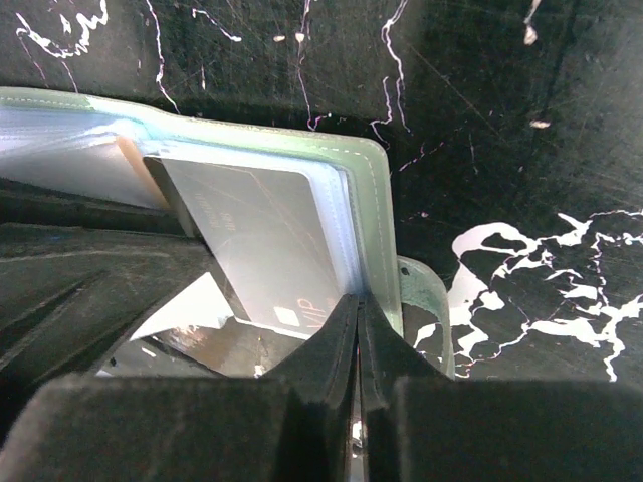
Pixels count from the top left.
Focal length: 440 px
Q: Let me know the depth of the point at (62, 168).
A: 146 mm
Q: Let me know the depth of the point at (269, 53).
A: 103 mm
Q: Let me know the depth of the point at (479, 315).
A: 133 mm
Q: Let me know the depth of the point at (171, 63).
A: 119 mm
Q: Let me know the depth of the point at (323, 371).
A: 82 mm
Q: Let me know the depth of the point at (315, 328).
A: 174 mm
